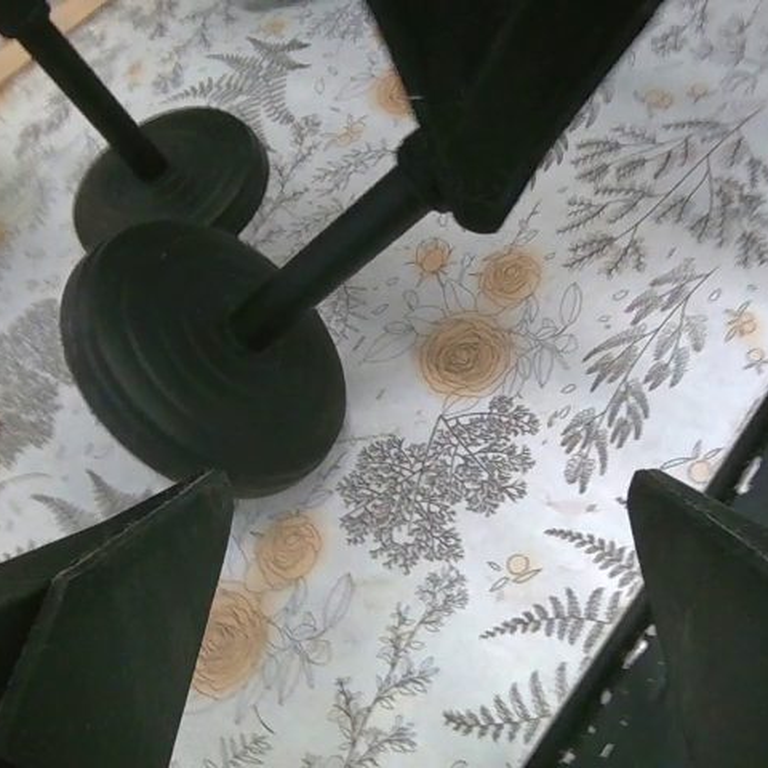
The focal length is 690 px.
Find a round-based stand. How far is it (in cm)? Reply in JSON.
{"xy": [212, 407], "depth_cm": 22.1}
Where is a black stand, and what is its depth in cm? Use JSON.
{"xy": [183, 168], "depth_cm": 35.2}
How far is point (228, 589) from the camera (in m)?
0.265
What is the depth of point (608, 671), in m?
0.223
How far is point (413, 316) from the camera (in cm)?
30.3
